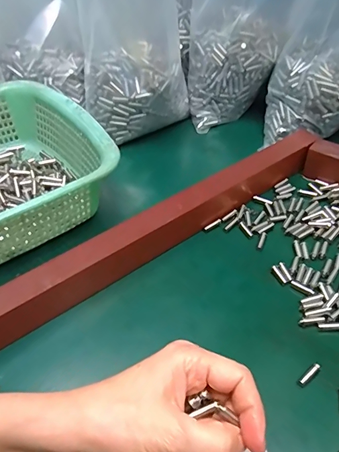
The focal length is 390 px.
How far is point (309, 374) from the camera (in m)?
0.285
